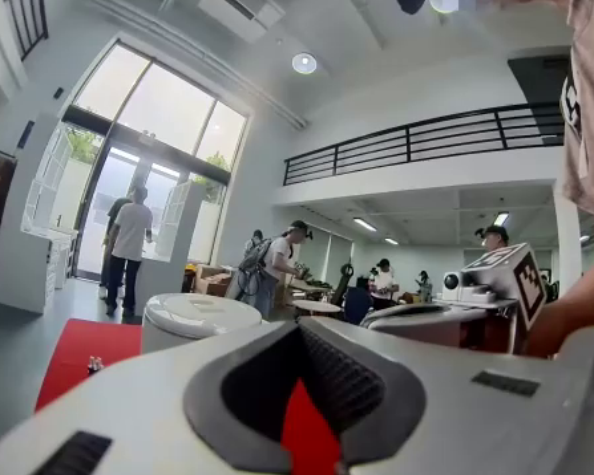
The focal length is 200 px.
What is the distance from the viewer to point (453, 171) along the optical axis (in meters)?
2.174

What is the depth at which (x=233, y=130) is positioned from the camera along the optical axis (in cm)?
365.1

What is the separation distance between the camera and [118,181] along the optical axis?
2407 mm

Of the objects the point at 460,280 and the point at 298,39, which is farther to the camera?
the point at 298,39

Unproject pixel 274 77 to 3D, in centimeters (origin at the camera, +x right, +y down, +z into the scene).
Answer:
(-46.9, -351.4, 361.9)

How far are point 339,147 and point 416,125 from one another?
1.436m

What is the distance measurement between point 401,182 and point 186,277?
3.507 metres

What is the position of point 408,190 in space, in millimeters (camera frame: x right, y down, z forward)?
(1578, -649, 2588)

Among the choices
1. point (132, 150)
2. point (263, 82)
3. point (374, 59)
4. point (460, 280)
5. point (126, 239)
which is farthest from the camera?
point (263, 82)

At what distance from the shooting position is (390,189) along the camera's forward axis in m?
2.756

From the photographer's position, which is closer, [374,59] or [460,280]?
[460,280]

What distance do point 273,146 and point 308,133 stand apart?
86.6cm

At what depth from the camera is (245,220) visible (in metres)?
3.798

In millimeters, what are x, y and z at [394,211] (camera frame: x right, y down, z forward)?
(2005, -519, 3906)

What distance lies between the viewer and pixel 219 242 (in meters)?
3.421

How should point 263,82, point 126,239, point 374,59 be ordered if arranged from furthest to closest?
point 263,82, point 374,59, point 126,239

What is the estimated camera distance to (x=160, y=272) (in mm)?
1988

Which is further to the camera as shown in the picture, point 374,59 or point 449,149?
point 374,59

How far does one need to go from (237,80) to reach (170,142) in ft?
5.864

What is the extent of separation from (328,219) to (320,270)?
145.1 cm

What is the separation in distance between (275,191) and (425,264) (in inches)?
179.56

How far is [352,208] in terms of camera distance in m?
4.194

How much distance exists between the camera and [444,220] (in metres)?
3.679
